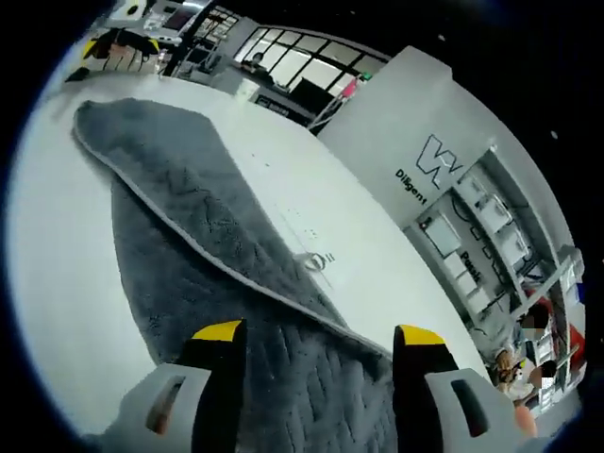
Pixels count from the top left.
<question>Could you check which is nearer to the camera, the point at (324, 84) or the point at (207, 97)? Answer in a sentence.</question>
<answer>When the point at (324, 84) and the point at (207, 97) are compared by distance to the camera, the closer is the point at (207, 97).</answer>
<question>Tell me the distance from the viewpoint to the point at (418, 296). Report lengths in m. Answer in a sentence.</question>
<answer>From the look of it, the point at (418, 296) is 0.428 m from the camera.</answer>
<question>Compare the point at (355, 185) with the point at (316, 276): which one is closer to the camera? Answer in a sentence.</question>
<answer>Looking at the point at (355, 185) and the point at (316, 276), the camera sits closer to the point at (316, 276).</answer>
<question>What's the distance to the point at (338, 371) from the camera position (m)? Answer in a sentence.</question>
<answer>The camera is separated from the point at (338, 371) by 0.148 m.</answer>
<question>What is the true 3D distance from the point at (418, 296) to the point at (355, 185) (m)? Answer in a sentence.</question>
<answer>The distance from the point at (418, 296) to the point at (355, 185) is 0.463 m.</answer>
